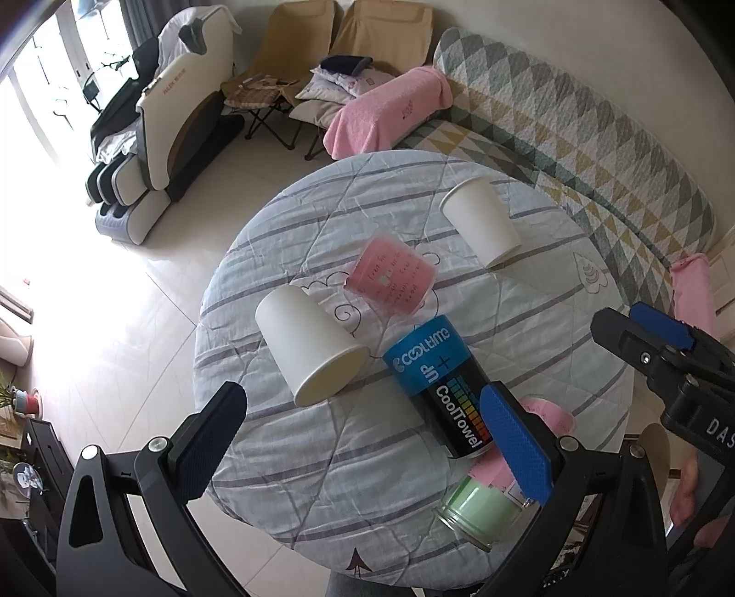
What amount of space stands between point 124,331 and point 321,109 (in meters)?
1.38

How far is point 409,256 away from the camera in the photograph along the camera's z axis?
0.802 feet

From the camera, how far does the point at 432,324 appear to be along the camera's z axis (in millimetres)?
210

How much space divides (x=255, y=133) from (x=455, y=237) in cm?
181.5

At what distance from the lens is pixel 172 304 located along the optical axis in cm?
106.2

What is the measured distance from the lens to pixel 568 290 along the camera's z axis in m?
0.29

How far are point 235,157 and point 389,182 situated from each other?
154.1cm

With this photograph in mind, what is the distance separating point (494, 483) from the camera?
0.16m

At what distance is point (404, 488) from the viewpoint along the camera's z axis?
0.681ft

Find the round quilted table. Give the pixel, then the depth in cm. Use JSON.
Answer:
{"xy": [322, 482], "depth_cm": 21.0}

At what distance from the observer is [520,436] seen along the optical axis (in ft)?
0.24

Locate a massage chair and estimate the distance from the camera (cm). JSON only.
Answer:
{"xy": [179, 129], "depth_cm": 102.8}

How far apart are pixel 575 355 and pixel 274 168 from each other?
156.8 cm

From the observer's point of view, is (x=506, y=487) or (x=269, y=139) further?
(x=269, y=139)

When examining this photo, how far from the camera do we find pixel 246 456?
8.51 inches

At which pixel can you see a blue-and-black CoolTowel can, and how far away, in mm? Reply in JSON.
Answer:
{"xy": [441, 391], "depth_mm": 193}

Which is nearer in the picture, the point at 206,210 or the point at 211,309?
the point at 211,309

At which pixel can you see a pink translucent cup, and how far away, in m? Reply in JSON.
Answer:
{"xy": [393, 280], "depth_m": 0.237}

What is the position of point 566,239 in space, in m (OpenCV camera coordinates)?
(0.294, -0.090, 0.322)

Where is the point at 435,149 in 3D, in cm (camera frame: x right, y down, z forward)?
(26.9, -55.1, 89.5)

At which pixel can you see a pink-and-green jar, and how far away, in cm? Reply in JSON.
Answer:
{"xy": [492, 496], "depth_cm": 15.5}

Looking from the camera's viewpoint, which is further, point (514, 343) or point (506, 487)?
point (514, 343)
